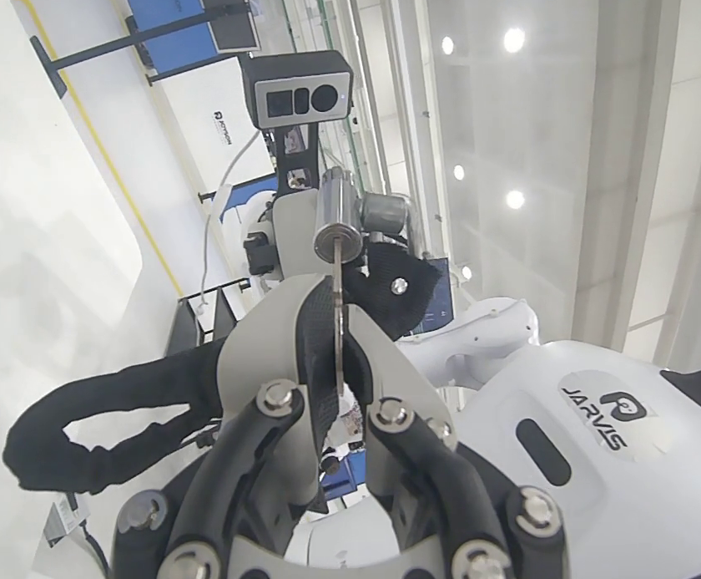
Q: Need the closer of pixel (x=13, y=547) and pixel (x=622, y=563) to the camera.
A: It looks like pixel (x=13, y=547) is nearer.
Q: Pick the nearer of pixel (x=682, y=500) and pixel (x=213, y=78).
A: Pixel (x=682, y=500), I think.
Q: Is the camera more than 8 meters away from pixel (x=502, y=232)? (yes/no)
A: no
